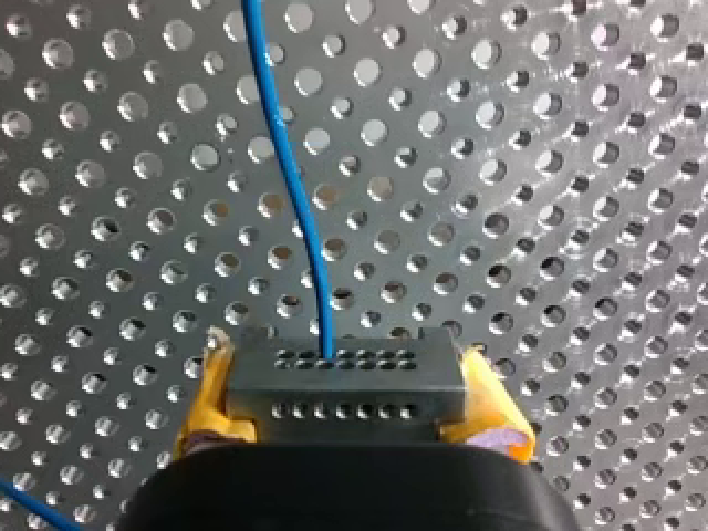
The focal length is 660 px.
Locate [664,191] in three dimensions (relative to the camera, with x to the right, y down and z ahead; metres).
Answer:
(0.114, -0.027, 0.249)

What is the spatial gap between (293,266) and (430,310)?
56 mm

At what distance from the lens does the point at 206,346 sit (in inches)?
10.04

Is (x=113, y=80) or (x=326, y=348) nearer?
(x=326, y=348)

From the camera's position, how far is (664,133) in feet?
0.789

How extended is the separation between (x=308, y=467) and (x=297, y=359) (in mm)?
43

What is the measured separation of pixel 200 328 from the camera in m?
0.253

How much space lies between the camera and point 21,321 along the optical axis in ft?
0.810

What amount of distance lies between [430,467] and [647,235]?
20.2 centimetres

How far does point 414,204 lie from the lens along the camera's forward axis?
249mm

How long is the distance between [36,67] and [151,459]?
0.508 ft

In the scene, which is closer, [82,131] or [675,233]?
[82,131]

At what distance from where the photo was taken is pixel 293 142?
0.232 meters

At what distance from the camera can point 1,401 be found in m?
0.258

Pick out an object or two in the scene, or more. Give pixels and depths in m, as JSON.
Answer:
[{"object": "perforated table", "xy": [640, 167], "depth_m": 0.244}]

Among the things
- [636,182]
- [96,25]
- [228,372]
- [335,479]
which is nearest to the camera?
[335,479]

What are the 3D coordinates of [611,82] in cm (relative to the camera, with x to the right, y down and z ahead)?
(8.8, -6.2, 23.3)

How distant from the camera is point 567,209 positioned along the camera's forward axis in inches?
9.72
